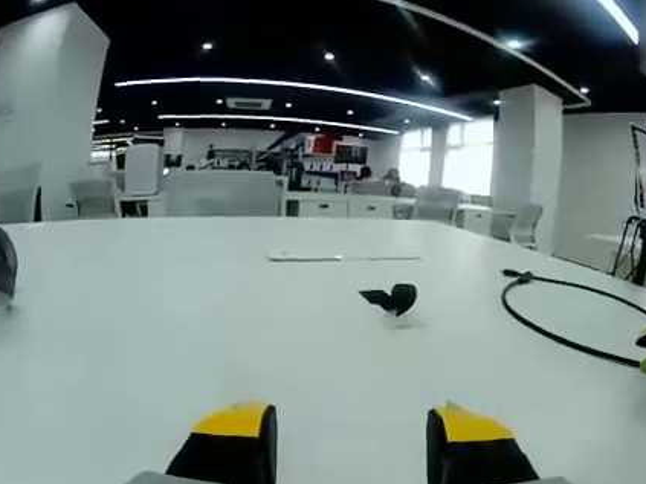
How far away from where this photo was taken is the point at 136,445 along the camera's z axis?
0.134 metres

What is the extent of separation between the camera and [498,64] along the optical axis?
3.618m

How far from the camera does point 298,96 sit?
5.839m

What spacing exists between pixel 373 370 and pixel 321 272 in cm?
27.5

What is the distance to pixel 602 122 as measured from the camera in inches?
134.57

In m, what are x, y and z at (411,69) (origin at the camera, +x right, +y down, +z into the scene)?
(1.364, -2.772, 4.478)

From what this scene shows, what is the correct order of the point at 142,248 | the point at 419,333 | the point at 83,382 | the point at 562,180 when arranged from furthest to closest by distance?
the point at 562,180 > the point at 142,248 > the point at 419,333 > the point at 83,382

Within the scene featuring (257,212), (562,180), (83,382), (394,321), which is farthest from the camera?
(562,180)

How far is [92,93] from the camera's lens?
8.312ft

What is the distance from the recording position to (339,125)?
6169 mm

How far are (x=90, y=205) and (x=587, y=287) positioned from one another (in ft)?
9.518

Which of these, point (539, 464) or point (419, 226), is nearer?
point (539, 464)

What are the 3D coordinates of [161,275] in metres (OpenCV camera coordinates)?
(-0.244, 0.048, 0.438)

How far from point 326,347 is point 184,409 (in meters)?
0.138

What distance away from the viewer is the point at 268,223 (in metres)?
1.004

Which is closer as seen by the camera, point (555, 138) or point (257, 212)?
point (257, 212)

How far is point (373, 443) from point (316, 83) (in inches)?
230.44

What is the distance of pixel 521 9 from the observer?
2.182m

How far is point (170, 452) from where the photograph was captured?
135 millimetres

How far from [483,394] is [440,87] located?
19.450 feet

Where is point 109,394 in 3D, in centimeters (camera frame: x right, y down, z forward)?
(-15.3, 10.4, 17.0)

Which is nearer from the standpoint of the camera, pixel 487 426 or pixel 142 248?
pixel 487 426

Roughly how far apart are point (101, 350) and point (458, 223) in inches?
127.05
